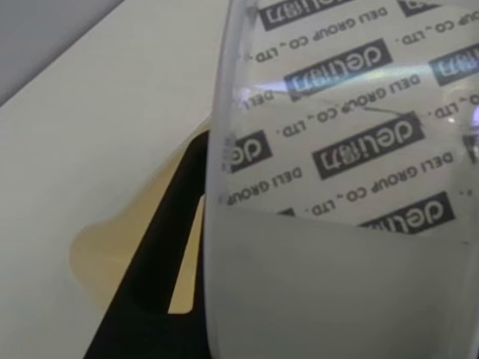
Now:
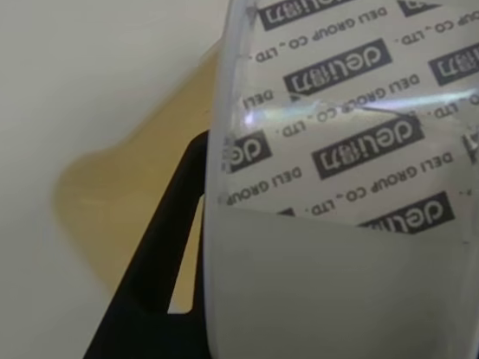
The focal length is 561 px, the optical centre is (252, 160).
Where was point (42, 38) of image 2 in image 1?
[74, 138]
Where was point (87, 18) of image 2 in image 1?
[108, 122]
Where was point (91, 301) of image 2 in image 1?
hidden
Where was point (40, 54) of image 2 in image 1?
[72, 150]
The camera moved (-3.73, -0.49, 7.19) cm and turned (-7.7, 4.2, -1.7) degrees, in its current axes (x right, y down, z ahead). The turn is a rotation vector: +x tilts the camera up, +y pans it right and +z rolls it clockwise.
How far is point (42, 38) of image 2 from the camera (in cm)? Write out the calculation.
In image 1: (74, 138)
Lens distortion: small
Corrected for the turn = (74, 138) rotated by (7.7, -4.2, 1.7) degrees = (26, 54)
Shift in x = 26 - 42 = -16 px
Pixels from centre = 26 - 252 = -226 px
Depth = (focal length * move right - pixels from centre * move ahead) / shift = (561 * (-3.73) - (-226) * 7.19) / (-16) = (-2092.53 - (-1624.94)) / (-16) = -467.59 / (-16) = 29.2 cm
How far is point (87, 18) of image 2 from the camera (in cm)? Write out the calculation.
In image 1: (108, 122)
Lens distortion: small
Corrected for the turn = (108, 122) rotated by (7.7, -4.2, 1.7) degrees = (62, 38)
Shift in x = 62 - 87 = -25 px
Pixels from centre = 62 - 252 = -190 px
Depth = (focal length * move right - pixels from centre * move ahead) / shift = (561 * (-3.73) - (-190) * 7.19) / (-25) = (-2092.53 - (-1366.1)) / (-25) = -726.43 / (-25) = 29.1 cm
